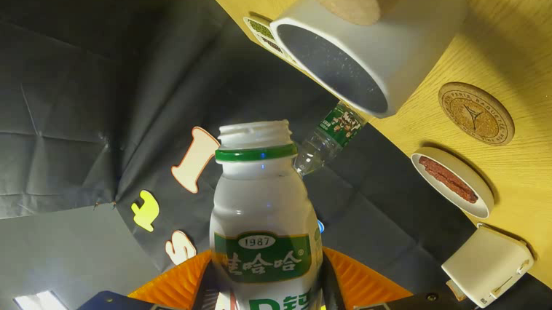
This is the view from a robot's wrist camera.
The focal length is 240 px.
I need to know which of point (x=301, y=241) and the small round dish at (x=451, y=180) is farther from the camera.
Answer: small round dish at (x=451, y=180)
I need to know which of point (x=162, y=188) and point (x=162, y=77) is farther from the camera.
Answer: point (x=162, y=188)
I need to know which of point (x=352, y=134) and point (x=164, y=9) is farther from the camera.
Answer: point (x=164, y=9)
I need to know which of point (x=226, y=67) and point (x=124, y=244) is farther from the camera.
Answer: point (x=124, y=244)
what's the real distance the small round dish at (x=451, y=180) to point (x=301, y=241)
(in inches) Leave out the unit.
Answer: 13.0
